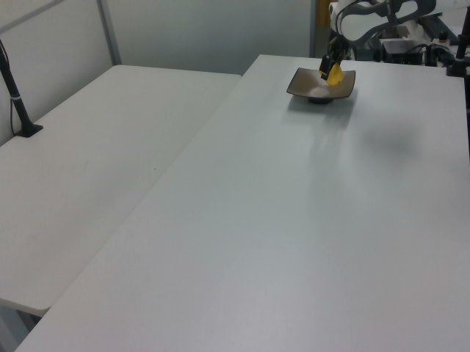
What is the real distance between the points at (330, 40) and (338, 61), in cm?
13.3
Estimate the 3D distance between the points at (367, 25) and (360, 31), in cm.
2.5
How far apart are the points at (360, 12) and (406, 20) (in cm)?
11.8
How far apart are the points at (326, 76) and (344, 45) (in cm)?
12.7
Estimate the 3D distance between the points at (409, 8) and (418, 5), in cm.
2.1
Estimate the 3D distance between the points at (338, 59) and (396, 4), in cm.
41.7
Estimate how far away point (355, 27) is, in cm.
113.0
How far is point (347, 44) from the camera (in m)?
1.328
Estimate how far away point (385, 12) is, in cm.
106.6
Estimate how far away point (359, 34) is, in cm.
113.7
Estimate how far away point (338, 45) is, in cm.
133.0
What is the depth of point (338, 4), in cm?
124.6
